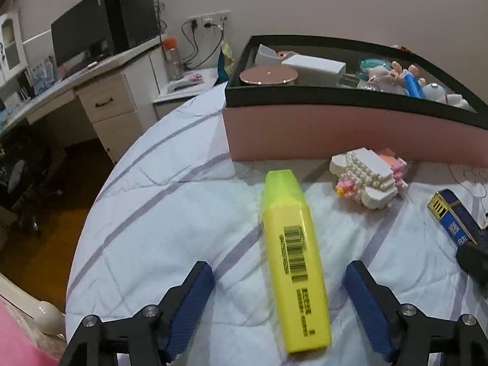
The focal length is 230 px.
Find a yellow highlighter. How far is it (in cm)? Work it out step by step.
Position in the image: (289, 236)
Edges: (268, 264), (318, 255)
Size in the image = √((318 − 268)² + (264 − 255)²) = 51 px
True size ≈ 2.4 cm
Distance from the camera = focal length × true size ÷ size in the image = 230 × 2.4 ÷ 51 = 10.8 cm
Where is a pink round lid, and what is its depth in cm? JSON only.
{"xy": [273, 74], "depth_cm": 15.1}
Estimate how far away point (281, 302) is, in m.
0.094
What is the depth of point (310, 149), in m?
0.164
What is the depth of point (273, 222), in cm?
11.6
